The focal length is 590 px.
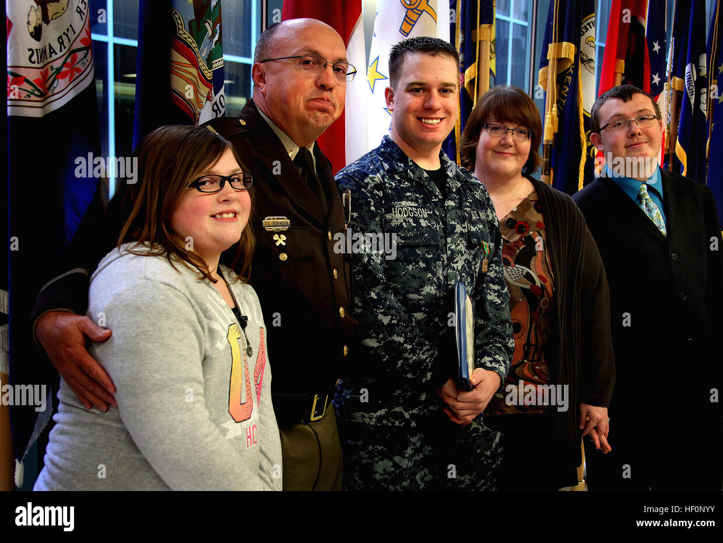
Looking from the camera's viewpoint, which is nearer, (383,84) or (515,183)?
(515,183)

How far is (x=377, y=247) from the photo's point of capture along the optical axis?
178 centimetres

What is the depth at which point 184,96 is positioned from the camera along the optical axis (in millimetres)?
1937

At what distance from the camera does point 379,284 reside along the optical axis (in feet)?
5.73

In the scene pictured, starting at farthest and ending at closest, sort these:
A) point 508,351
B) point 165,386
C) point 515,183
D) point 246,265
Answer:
point 515,183
point 508,351
point 246,265
point 165,386

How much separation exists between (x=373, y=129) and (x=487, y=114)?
0.65 meters

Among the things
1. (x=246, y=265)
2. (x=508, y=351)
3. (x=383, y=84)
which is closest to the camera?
(x=246, y=265)

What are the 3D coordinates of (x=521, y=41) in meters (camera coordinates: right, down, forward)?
(1.34, -1.92, 4.94)

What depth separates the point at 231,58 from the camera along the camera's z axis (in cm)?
307

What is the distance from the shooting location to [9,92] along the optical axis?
1.67m

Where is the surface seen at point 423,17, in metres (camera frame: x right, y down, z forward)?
(0.29, -1.19, 2.77)

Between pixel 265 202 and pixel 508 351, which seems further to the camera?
pixel 508 351

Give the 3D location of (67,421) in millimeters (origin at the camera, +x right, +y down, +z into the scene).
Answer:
(-581, 295, 1169)

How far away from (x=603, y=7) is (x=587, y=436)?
4834 millimetres

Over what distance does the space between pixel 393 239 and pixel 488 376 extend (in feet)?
1.66

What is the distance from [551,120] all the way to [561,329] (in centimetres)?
175

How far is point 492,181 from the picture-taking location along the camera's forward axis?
7.42ft

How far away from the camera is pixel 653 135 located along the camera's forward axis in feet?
8.13

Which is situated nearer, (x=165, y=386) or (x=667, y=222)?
(x=165, y=386)

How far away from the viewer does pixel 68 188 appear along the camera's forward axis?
175 centimetres

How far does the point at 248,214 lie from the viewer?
136 cm

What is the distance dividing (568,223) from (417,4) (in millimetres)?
1305

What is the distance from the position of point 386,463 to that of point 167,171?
3.39 ft
